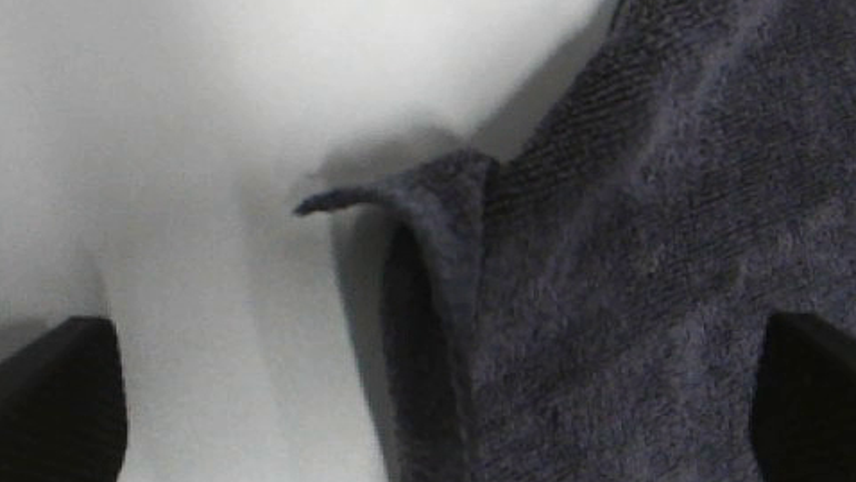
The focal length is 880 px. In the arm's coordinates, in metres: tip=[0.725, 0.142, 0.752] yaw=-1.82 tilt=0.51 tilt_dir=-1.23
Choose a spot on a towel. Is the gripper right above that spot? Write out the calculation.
Towel: at (445, 223)
Going straight down, the gripper lands at: (373, 331)
Gap right in the picture: about 0.005 m
Gap up in the picture: about 0.019 m
Picture right, in the arm's axes = (cos(yaw), sin(yaw)) = (cos(-1.82), sin(-1.82)) = (-0.247, -0.969)
Picture up, in the arm's axes = (-sin(yaw), cos(yaw)) = (0.969, -0.247)
Move = gap right * picture right + gap up * picture up = 0.005 * (-0.247, -0.969) + 0.019 * (0.969, -0.247) = (0.017, -0.010) m
New position = tip + move = (0.725, 0.142) + (0.017, -0.010) = (0.742, 0.132) m
Length of the move = sqrt(0.017^2 + (-0.010)^2) = 0.01972 m
Lined up (within 0.02 m)? 0.01972 < 0.02, so yes
